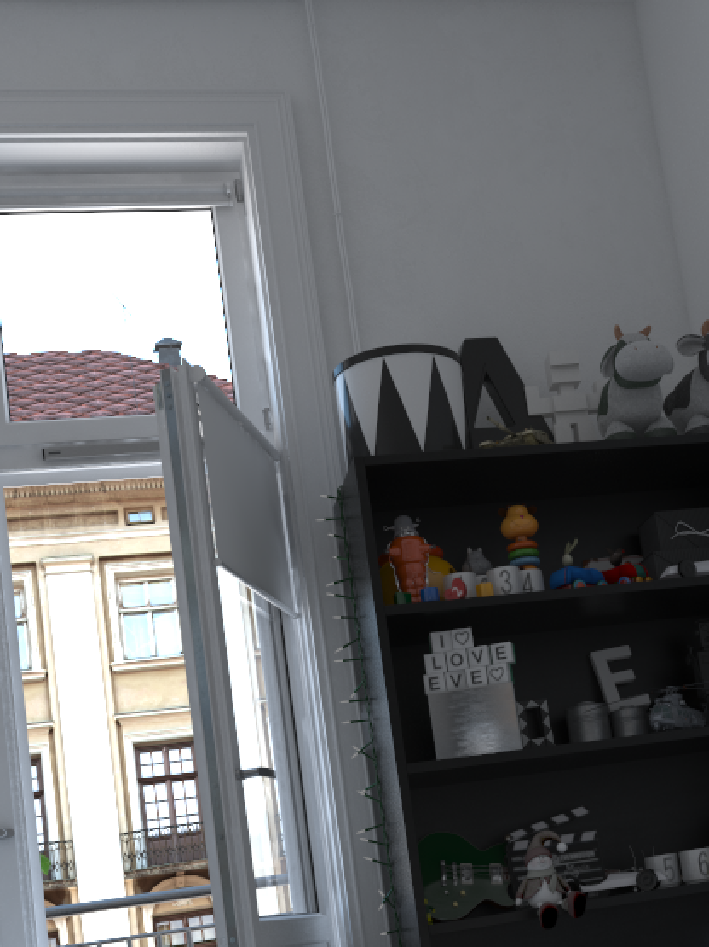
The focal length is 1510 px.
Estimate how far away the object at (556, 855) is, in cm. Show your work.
Opposite edges: (506, 876), (597, 844)
True size ≈ 20.1 cm
Apparent size = √((597 − 506)² + (876 − 844)²) = 96 px
Depth = focal length × true size ÷ apparent size = 1510 × 20.1 ÷ 96 = 316.2 cm
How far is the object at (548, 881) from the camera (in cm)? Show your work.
Opposite edges: (536, 834), (577, 917)
True size ≈ 17.7 cm
Apparent size = √((577 − 536)² + (917 − 834)²) = 93 px
Depth = focal length × true size ÷ apparent size = 1510 × 17.7 ÷ 93 = 287.4 cm
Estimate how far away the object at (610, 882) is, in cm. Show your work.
Opposite edges: (572, 887), (659, 878)
True size ≈ 17.3 cm
Apparent size = √((659 − 572)² + (887 − 878)²) = 87 px
Depth = focal length × true size ÷ apparent size = 1510 × 17.3 ÷ 87 = 300.3 cm
